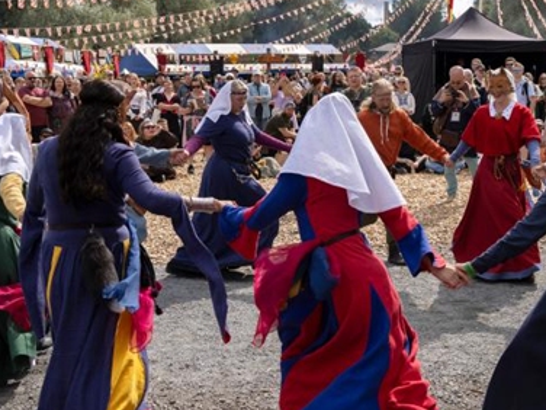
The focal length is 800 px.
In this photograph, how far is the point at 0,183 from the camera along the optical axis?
4.57 m

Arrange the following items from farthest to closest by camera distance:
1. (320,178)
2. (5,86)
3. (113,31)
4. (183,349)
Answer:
(113,31)
(5,86)
(183,349)
(320,178)

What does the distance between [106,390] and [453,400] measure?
6.18 feet

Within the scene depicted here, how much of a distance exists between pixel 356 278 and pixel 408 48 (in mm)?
15915

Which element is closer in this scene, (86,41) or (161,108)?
(161,108)

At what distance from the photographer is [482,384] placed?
448 centimetres

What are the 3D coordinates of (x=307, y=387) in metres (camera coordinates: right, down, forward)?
(0.14, 0.76, 3.34)

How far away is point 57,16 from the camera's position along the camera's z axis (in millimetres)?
40930

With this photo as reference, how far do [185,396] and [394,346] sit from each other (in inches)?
67.9

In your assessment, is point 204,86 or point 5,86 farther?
point 204,86

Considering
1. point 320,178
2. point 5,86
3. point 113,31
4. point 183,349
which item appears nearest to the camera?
point 320,178

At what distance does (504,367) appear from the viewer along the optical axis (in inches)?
139

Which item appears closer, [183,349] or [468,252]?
[183,349]

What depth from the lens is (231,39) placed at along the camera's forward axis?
7621cm

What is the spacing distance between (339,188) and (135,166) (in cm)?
86

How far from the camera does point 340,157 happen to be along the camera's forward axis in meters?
3.33

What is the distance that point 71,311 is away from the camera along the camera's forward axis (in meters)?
3.53

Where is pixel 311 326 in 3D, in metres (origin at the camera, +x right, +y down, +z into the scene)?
(0.16, 0.51, 3.39)

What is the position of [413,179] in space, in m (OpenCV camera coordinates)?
(2.31, -0.42, 13.04)

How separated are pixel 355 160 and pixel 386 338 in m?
0.75

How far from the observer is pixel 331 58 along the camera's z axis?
57863 millimetres

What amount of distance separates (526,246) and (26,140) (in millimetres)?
2880

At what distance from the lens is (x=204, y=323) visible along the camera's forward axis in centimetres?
603
